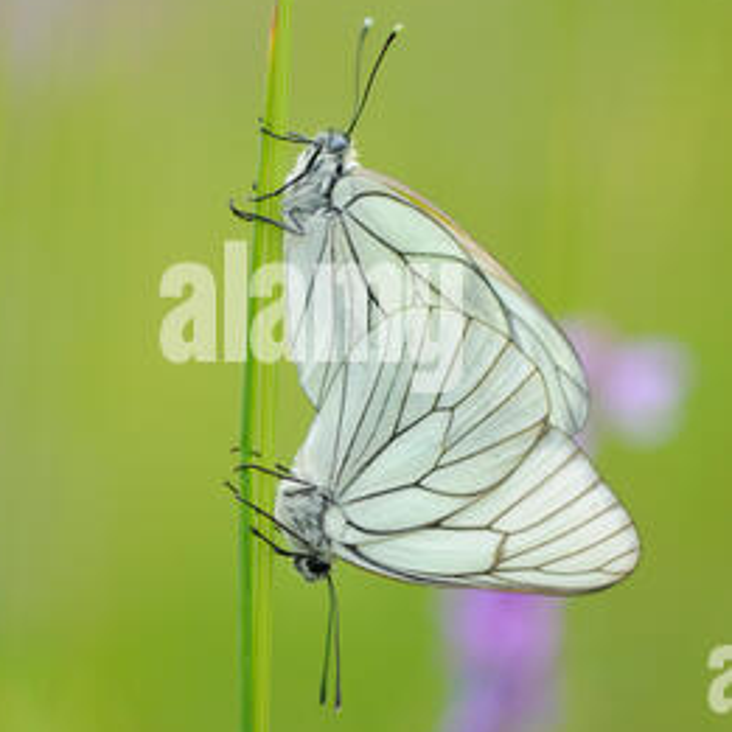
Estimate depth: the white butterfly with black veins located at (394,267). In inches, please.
7.4 in
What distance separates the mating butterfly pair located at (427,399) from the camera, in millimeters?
189 mm
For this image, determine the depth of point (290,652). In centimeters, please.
22.0 cm
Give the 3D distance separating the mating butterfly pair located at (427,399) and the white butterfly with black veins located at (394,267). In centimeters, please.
1.4 cm
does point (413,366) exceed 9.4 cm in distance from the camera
Yes
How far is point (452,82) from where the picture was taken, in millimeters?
249 mm
